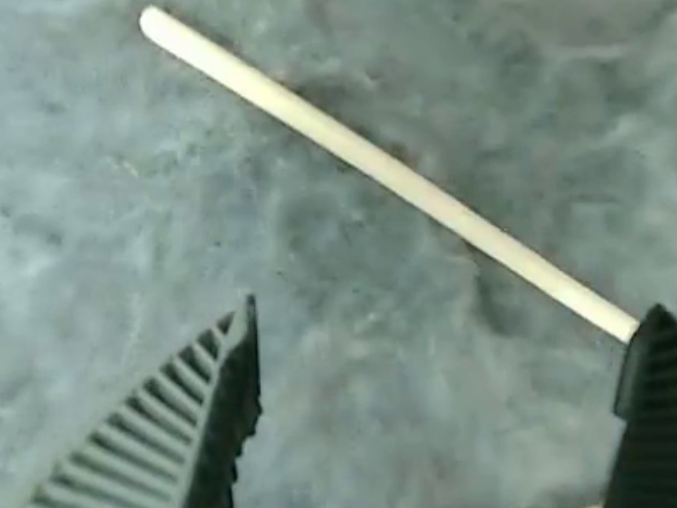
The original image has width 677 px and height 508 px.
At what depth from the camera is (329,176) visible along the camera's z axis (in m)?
0.150

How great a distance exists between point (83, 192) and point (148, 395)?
5.8 cm

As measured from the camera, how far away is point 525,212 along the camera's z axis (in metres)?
0.153

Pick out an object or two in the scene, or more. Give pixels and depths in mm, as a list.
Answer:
- long chopstick (376, 171): 150 mm

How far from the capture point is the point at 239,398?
11.5 cm

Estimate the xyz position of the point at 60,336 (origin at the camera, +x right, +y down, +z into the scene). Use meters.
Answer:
(-0.056, 0.016, 0.154)

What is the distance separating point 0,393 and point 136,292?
1.37 inches

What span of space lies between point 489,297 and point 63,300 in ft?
0.281

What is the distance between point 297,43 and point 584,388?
92 millimetres

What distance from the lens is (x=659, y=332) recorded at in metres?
0.113

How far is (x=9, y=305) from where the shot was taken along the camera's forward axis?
0.152m

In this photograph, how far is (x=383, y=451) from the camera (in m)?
0.162

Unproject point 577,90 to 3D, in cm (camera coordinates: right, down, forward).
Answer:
(4.7, -3.2, 14.9)

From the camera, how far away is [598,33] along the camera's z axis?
0.147m

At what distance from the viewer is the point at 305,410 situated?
6.29 inches
